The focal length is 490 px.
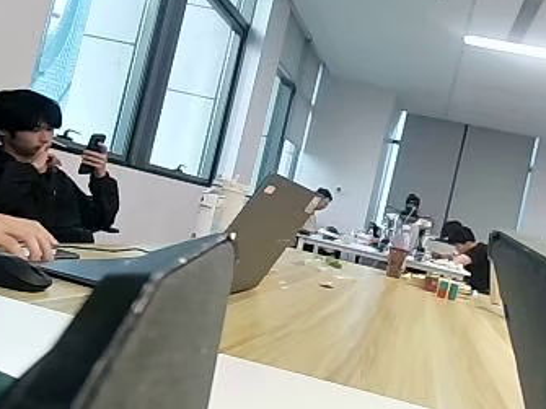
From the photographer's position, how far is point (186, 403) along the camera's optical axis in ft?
0.277

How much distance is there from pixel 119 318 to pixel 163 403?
0.017 meters

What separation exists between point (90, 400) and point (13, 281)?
68.4 centimetres

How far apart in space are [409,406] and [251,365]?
166mm

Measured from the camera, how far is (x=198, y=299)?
88 millimetres

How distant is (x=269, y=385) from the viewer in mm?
457

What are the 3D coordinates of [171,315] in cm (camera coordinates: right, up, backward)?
(-1.5, -1.7, -7.8)

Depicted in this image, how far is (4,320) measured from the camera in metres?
0.510

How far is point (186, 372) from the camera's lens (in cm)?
8.4

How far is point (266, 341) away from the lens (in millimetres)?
634

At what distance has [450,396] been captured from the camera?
0.544m

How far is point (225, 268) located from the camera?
0.101 m

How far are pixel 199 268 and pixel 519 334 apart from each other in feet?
0.195

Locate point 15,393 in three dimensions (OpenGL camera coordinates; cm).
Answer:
(-3.0, -2.2, -6.1)

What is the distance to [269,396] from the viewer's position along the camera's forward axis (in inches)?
16.88

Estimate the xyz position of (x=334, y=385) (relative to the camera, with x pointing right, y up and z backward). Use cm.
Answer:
(6.3, -18.5, -49.2)
